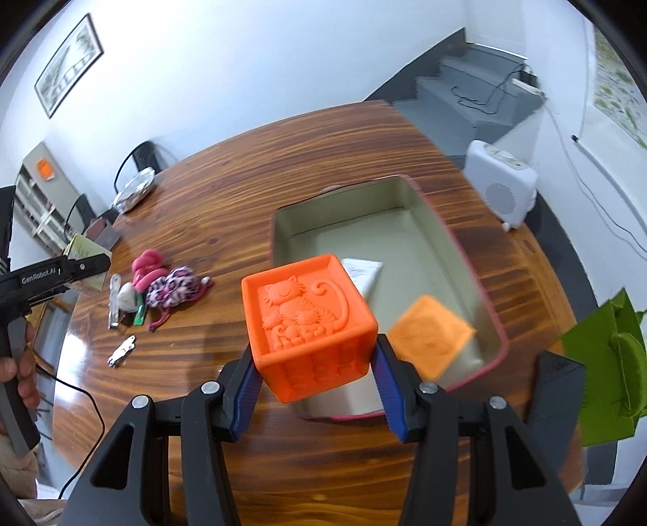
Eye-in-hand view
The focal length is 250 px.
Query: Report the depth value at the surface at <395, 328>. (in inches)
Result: 7.2
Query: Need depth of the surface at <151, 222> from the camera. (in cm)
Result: 51.5
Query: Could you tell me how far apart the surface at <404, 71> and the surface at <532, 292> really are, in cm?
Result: 188.2
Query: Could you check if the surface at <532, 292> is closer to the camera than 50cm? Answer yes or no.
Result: yes
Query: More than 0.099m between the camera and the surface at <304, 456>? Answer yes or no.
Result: yes
